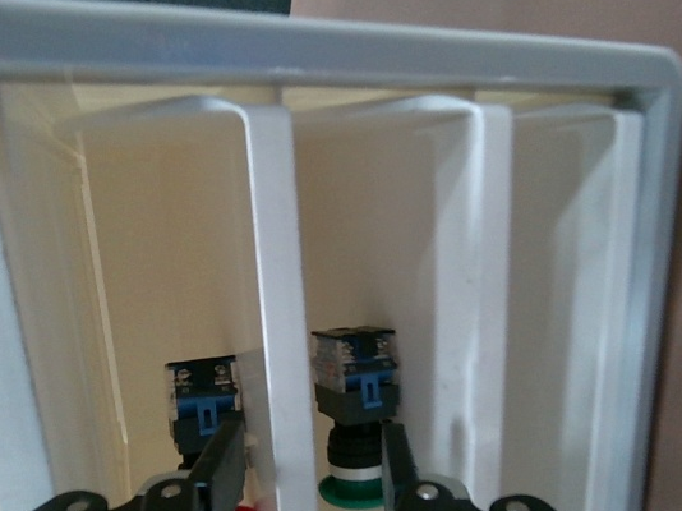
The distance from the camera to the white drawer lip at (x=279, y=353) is 132 mm.
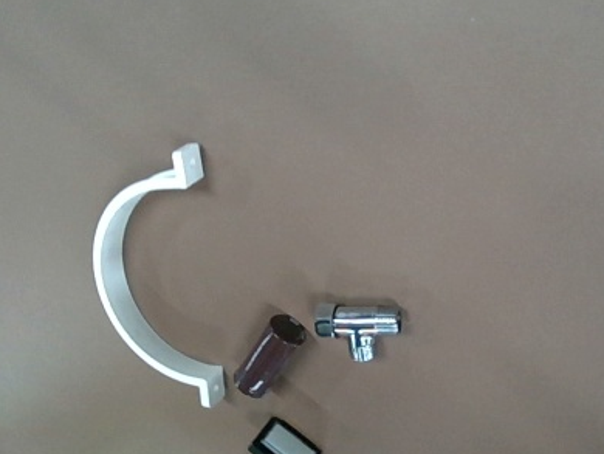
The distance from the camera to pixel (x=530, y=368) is 381 mm.
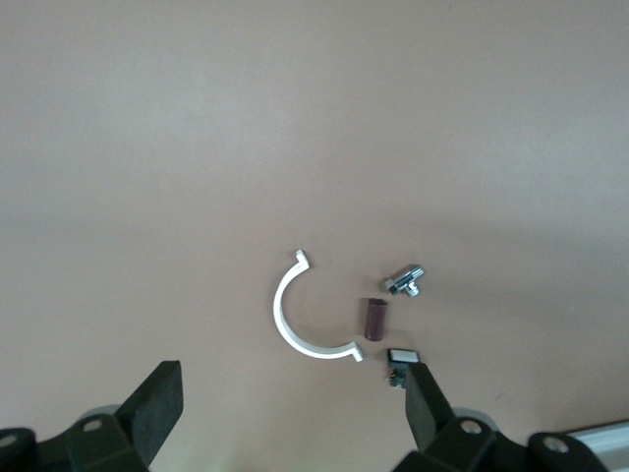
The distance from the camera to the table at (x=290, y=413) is 649 mm.
